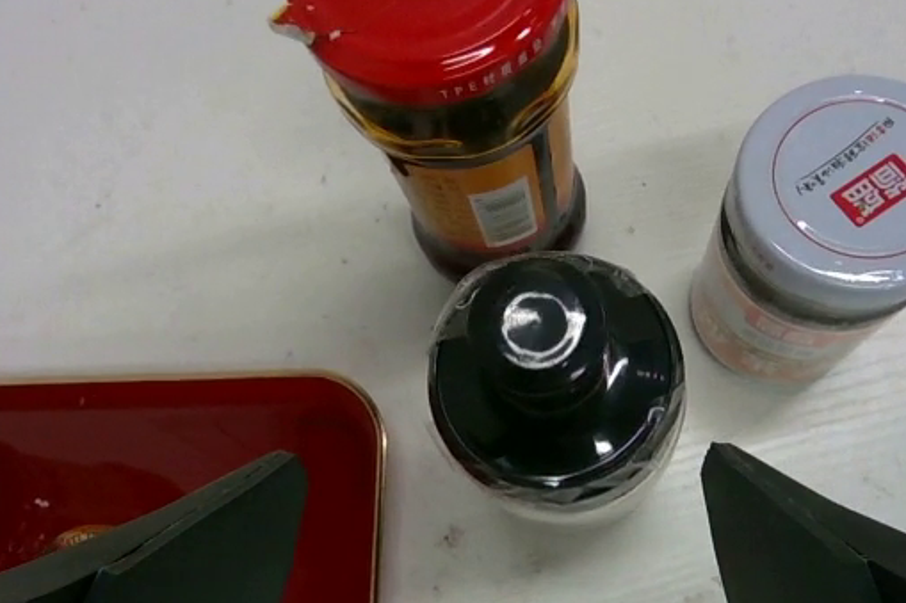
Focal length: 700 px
Query: How far is the grey-lidded jar at pixel x=855, y=200 from the end effector fingertips?
Result: Estimated at 10.9 cm.
Query: What's the range from the camera to the red tray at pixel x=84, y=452?
Result: I'd estimate 27.3 cm.
Query: In the left-right direction, how far is the red tray from the fingers?
Result: Close to 16.8 cm to the left.
